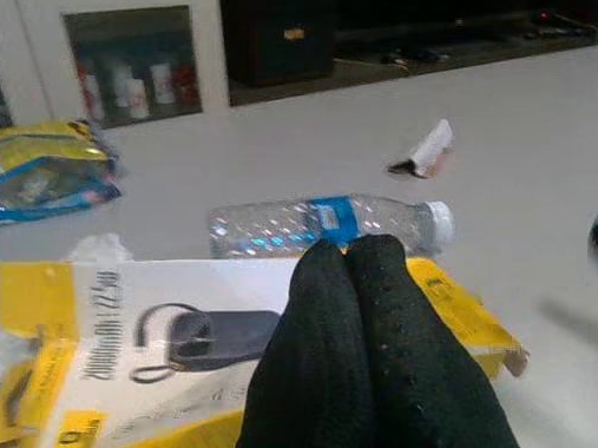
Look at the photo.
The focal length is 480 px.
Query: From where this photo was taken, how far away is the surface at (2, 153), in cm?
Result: 39.3
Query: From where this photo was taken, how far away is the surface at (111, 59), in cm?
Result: 90.0
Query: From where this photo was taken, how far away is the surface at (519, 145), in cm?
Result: 48.3
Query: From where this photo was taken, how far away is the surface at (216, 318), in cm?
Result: 22.8
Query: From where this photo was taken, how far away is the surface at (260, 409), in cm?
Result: 6.7
